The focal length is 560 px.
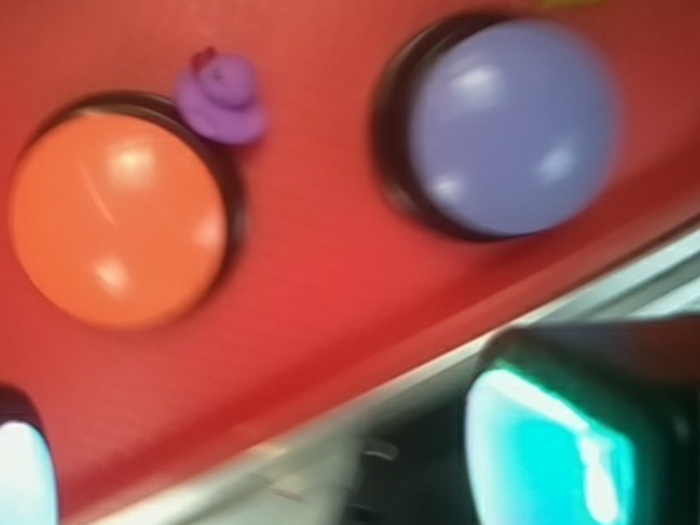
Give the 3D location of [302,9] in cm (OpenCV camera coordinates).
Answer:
(-1.7, -9.4, 20.1)

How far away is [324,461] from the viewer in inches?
9.24

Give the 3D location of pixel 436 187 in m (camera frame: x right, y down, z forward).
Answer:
(0.029, -0.025, 0.192)

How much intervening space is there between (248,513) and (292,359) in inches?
2.72

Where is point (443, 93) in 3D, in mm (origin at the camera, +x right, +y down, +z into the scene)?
(31, -55, 185)

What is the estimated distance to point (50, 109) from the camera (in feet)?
0.631

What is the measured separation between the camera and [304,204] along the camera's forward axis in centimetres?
21.7

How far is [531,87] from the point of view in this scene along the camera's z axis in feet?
0.620

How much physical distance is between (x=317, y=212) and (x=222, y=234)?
4.7cm

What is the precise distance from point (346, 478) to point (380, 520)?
20 mm

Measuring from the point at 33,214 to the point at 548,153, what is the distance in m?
0.173

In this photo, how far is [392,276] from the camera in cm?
22.9

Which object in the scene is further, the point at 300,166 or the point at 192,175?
the point at 300,166

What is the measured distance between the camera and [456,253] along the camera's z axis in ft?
0.759

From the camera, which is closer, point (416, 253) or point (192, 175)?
point (192, 175)

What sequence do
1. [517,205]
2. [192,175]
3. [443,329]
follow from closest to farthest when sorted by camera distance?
[192,175] → [517,205] → [443,329]

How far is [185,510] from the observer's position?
0.229 m

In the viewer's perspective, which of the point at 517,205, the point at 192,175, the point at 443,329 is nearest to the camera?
the point at 192,175

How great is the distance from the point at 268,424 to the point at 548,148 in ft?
0.476

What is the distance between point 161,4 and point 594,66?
0.155m

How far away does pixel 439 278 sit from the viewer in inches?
9.15

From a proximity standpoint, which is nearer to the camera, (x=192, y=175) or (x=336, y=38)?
(x=192, y=175)

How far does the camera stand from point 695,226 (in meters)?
0.232
